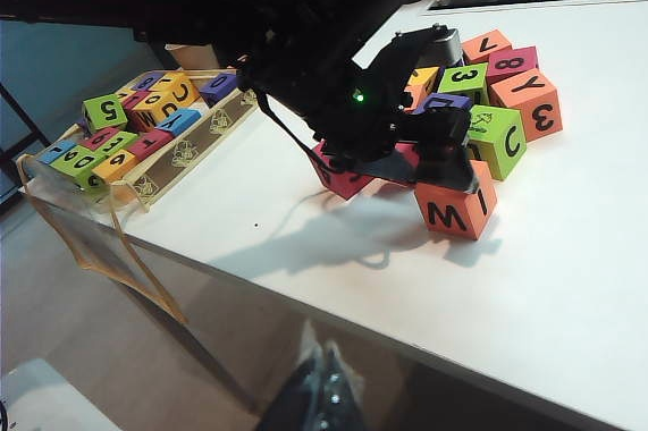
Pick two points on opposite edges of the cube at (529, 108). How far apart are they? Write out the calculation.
Physical size ≈ 6.7 cm
Edges: (518, 75), (540, 136)
Size in pixels = √((540 − 518)² + (136 − 75)²) = 65 px
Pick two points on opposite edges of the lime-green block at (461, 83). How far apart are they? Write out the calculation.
Physical size ≈ 5.2 cm
Edges: (439, 84), (484, 83)
Size in pixels = √((484 − 439)² + (84 − 83)²) = 45 px
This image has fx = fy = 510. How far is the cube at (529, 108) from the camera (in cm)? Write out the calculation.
Distance from the camera = focal length × physical size / size in pixels = 510 × 6.7 / 65 = 52.6 cm
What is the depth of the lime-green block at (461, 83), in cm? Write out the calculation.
Distance from the camera = focal length × physical size / size in pixels = 510 × 5.2 / 45 = 58.9 cm
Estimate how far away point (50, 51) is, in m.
2.578
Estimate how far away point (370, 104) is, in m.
0.364
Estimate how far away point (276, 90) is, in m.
0.335
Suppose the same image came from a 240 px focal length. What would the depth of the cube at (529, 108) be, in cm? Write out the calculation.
Distance from the camera = focal length × physical size / size in pixels = 240 × 6.7 / 65 = 24.7 cm
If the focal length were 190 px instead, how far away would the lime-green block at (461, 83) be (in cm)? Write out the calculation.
Distance from the camera = focal length × physical size / size in pixels = 190 × 5.2 / 45 = 22.0 cm
